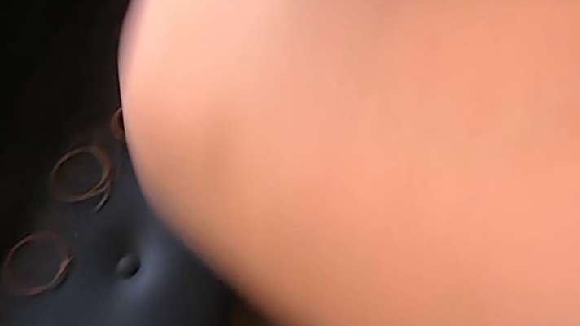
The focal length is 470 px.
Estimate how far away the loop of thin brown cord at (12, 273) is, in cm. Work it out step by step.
Opposite edges: (2, 263), (70, 263)
True span ≈ 6.5 cm
Apparent span = 70 − 2 = 68 px
Depth = focal length × true span / apparent span = 470 × 6.5 / 68 = 44.9 cm
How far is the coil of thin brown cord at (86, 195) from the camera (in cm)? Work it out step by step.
Opposite edges: (95, 143), (95, 210)
True span ≈ 7.0 cm
Apparent span = 210 − 143 = 67 px
Depth = focal length × true span / apparent span = 470 × 7.0 / 67 = 49.1 cm
